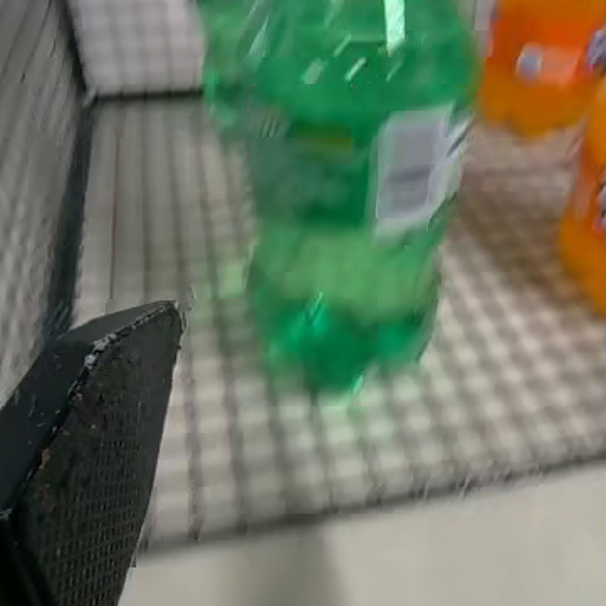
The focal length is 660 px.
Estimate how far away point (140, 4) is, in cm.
33.7
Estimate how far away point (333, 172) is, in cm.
15.5
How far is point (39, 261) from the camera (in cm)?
24.7
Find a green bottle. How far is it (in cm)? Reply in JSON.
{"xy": [360, 41], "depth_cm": 14.3}
